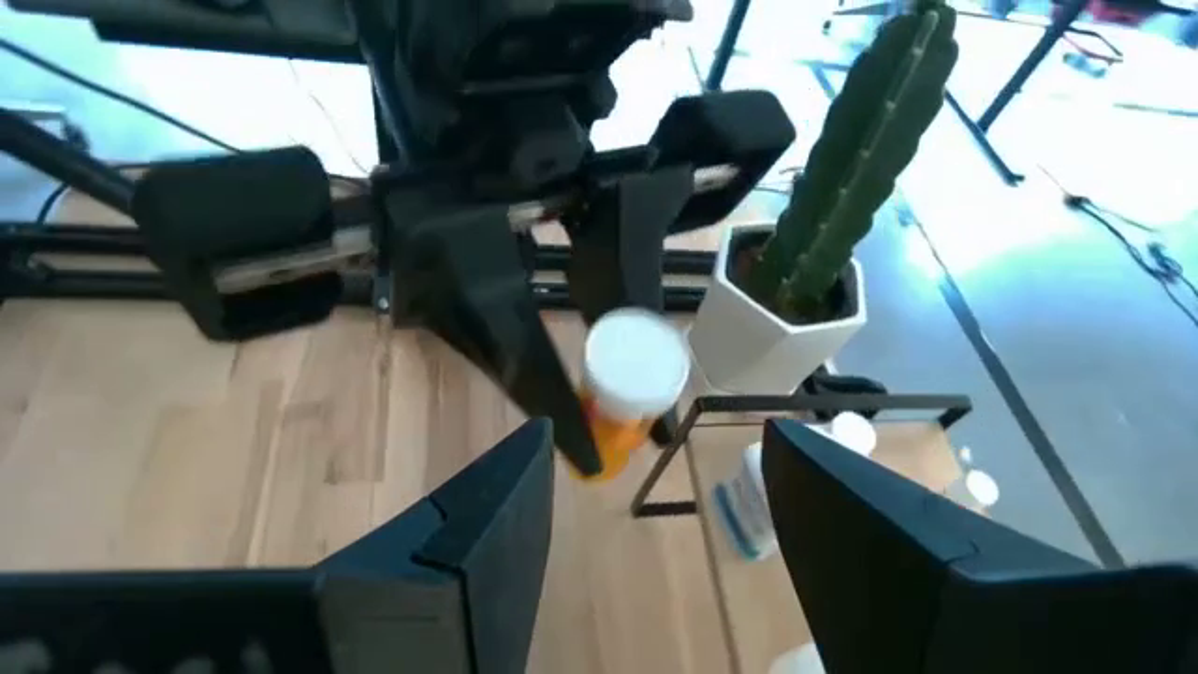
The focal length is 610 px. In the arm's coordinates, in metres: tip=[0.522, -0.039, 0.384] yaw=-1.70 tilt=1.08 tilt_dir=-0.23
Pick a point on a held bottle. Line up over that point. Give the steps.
Held bottle: at (622, 382)
Where the gripper would land: below the image
Gap right in the image ~ -0.004 m
Gap up in the image ~ 0.025 m
Image right, in the arm's axes = (cos(yaw), sin(yaw)) = (cos(-1.70), sin(-1.70)) = (-0.129, -0.992)
Image up, in the arm's axes = (-sin(yaw), cos(yaw)) = (0.992, -0.129)
Move = gap right * image right + gap up * image up = -0.004 * (-0.129, -0.992) + 0.025 * (0.992, -0.129) = (0.025, 0.001) m
New position = tip + move = (0.522, -0.039) + (0.025, 0.001) = (0.547, -0.038) m
Distance to move = sqrt(0.025**2 + 0.001**2) = 0.025 m
Lined up before moving (within 0.02 m)? 0.025 >= 0.02, so no
